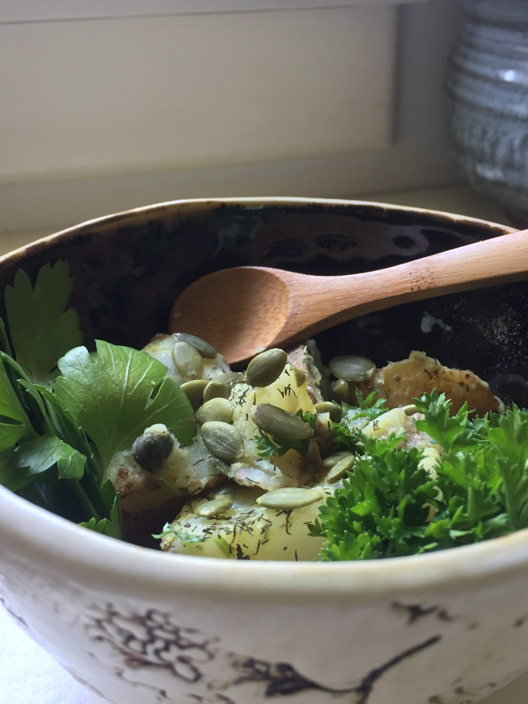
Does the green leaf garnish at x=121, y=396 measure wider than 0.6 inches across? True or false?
True.

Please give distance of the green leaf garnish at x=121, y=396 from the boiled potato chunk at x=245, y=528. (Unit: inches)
roughly 1.8 inches

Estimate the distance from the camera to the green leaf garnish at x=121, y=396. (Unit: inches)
I'd say 8.7 inches.

